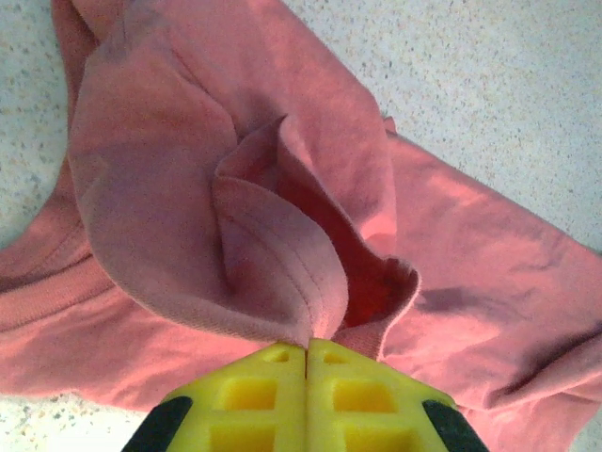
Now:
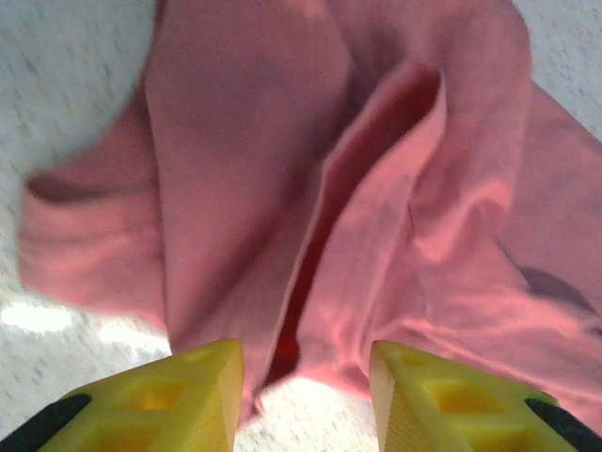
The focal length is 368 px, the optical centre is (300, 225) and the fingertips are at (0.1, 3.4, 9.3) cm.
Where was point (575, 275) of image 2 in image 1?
[474, 285]
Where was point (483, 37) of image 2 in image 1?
[343, 110]
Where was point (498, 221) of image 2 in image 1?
[390, 250]
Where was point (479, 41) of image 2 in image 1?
[341, 114]
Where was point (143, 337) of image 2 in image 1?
[88, 418]
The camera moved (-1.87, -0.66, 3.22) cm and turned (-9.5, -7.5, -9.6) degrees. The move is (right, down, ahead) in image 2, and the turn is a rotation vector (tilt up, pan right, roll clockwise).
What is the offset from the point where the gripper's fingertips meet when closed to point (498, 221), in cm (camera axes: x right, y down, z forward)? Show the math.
Match in image 1: (390, 250)
Lens distortion: small
Without the rotation = (390, 250) rotated by (9.5, 7.5, 9.6) degrees = (442, 208)
Disparity in x = 442 − 498 = -56 px
Pixels from centre = 442 − 300 = 142 px
Depth = (focal length × move right − pixels from centre × move ahead) / disparity = (368 × (-1.87) − 142 × 3.22) / (-56) = (-688.16 − 457.24) / (-56) = -1145.4 / (-56) = 20.5 cm
Right of the camera = (x − centre x) × depth / focal length = (498 − 300) × 20.5 / 368 = 11.0 cm
Down from the camera = (y − centre y) × depth / focal length = (221 − 225) × 20.5 / 368 = -0.2 cm
From the fingertips = (right, down, depth) − fingertips = (11.0, -0.2, 20.5) − (0.1, 3.4, 9.3) = (10.9, -3.6, 11.2) cm
Between the fingers? no
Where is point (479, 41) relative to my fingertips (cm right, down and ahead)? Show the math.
Match in image 1: (341, 114)
Lens distortion: small
Without the rotation = (341, 114) rotated by (9.5, 7.5, 9.6) degrees = (420, 53)
Disparity in x = 420 − 479 = -59 px
Pixels from centre = 420 − 300 = 120 px
Depth = (focal length × move right − pixels from centre × move ahead) / disparity = (368 × (-1.87) − 120 × 3.22) / (-59) = (-688.16 − 386.4) / (-59) = -1074.56 / (-59) = 18.2 cm
Right of the camera ≈ 8.9 cm
Down from the camera ≈ -9.3 cm
From the fingertips = (right, down, depth) − fingertips = (8.9, -9.3, 18.2) − (0.1, 3.4, 9.3) = (8.8, -12.7, 8.9) cm
Between the fingers? no
